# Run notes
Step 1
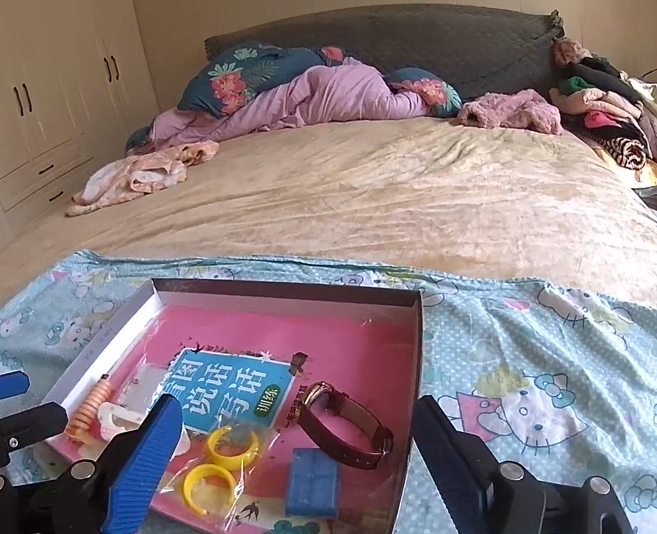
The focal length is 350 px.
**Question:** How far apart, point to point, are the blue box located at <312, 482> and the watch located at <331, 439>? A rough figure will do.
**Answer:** My estimate is 0.03 metres.

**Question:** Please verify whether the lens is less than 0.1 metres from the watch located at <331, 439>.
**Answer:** no

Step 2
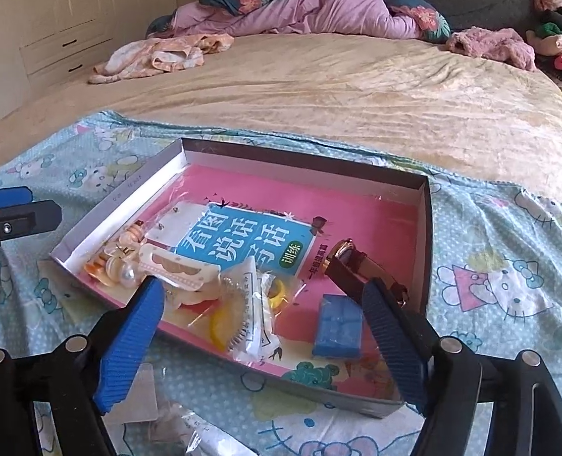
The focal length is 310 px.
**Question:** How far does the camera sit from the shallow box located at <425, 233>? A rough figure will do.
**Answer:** Looks like 0.25 metres.

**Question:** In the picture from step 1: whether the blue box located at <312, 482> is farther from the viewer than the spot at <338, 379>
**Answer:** no

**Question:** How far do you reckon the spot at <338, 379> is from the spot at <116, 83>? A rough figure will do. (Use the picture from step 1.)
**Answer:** Roughly 2.85 metres in a straight line.

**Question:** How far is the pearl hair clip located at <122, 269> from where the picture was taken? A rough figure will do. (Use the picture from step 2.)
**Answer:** Close to 0.23 metres.

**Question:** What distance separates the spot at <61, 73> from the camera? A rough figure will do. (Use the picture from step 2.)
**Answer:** 1.59 metres.

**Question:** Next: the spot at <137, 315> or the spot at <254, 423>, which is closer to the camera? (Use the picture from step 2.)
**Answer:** The spot at <137, 315> sits closer.

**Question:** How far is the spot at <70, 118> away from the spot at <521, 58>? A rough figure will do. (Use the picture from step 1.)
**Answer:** Looks like 2.76 metres.

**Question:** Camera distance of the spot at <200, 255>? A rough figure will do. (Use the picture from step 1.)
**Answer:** I'd estimate 0.48 metres.

